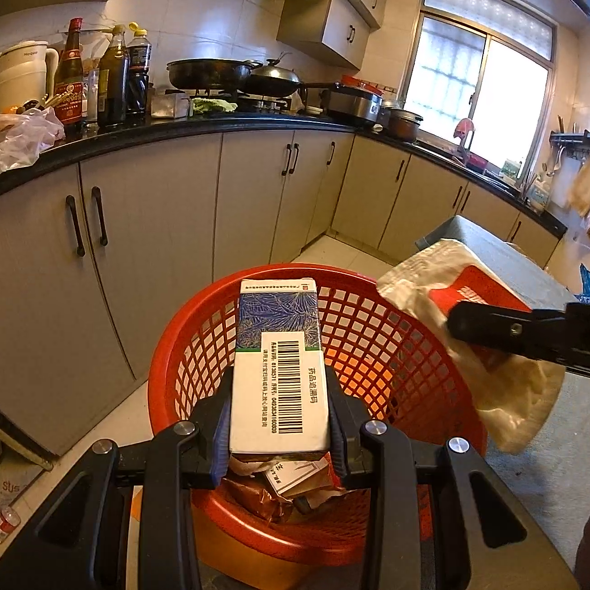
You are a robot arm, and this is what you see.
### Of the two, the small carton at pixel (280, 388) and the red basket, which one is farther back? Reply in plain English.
The red basket is farther.

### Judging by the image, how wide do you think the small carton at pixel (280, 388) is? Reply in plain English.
3.3 centimetres

